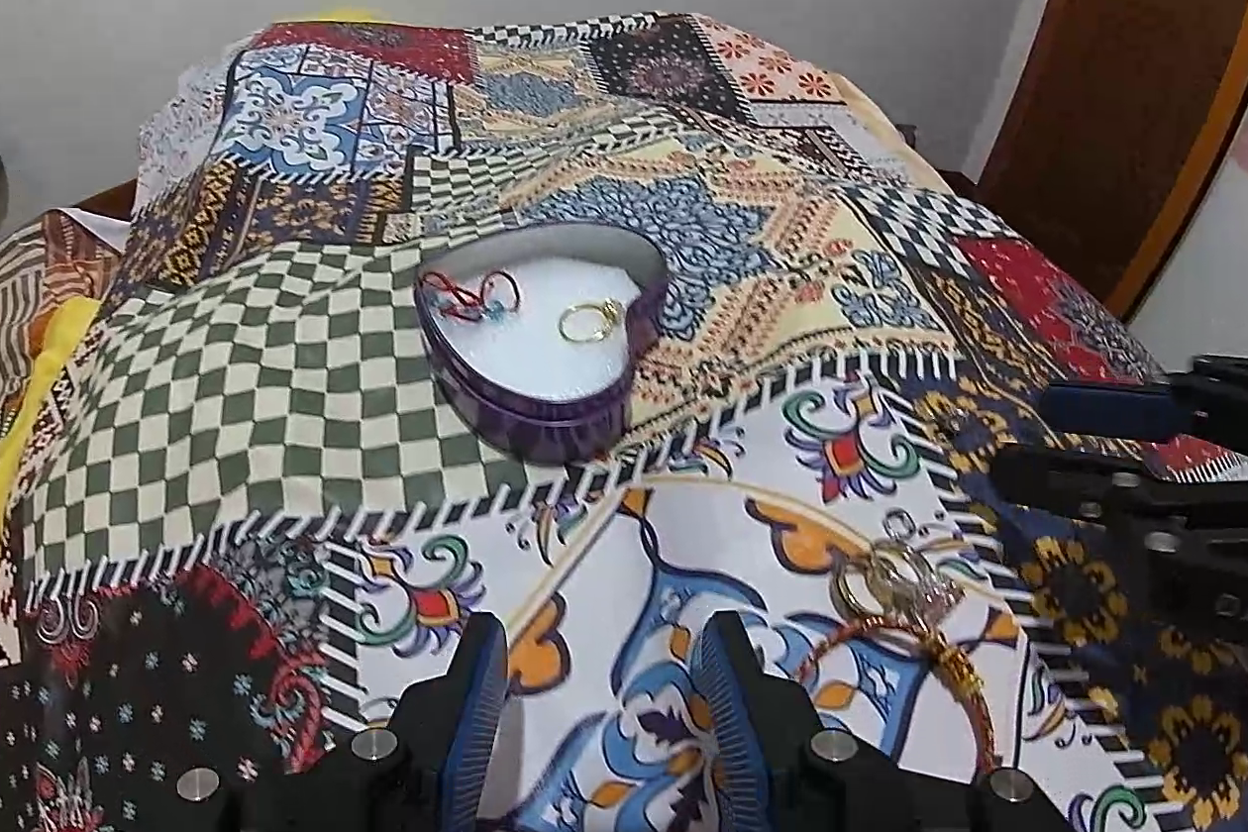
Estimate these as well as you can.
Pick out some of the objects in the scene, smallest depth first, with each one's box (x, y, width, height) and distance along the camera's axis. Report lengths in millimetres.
1. purple heart-shaped box: [414, 223, 254, 242]; 206 mm
2. yellow fabric: [830, 73, 121, 121]; 583 mm

